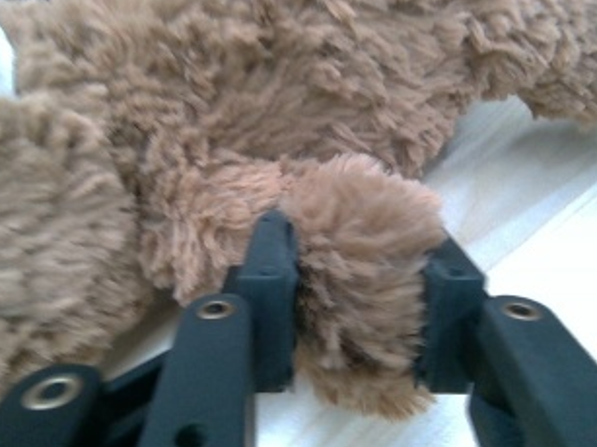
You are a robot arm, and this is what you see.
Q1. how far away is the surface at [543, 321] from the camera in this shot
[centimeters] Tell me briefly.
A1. 6.2 centimeters from the camera.

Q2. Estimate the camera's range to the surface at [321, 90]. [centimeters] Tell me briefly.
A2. 10.1 centimeters from the camera.

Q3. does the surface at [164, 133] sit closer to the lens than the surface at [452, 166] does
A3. yes

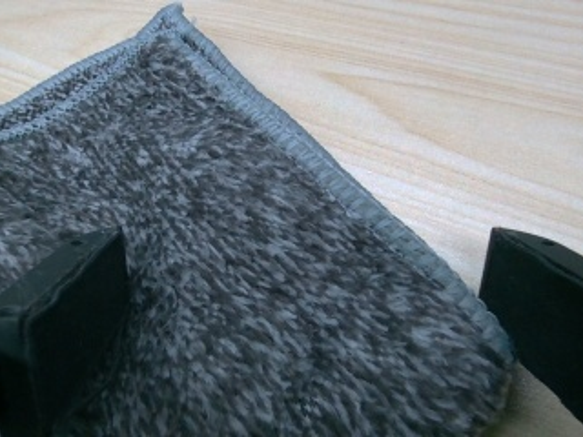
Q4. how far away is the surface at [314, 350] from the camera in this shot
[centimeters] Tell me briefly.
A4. 7.7 centimeters from the camera.

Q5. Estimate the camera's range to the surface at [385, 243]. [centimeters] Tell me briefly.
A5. 8.7 centimeters from the camera.

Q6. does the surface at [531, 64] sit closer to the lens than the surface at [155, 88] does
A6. no

